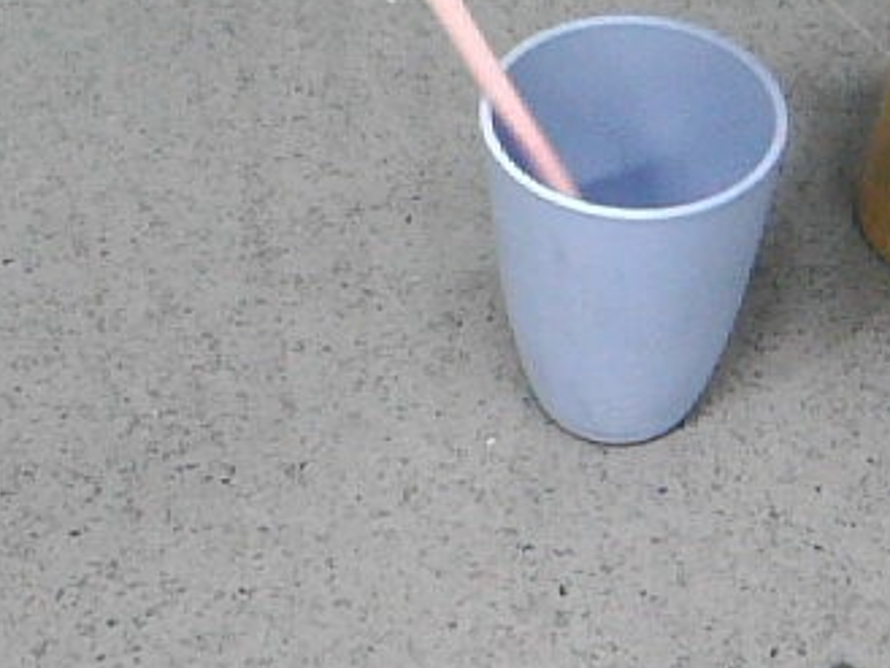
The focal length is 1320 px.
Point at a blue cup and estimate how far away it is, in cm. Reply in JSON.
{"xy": [626, 279], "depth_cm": 33.5}
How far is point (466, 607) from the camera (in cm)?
37.7
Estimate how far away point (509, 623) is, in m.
0.37
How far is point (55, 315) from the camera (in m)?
0.44
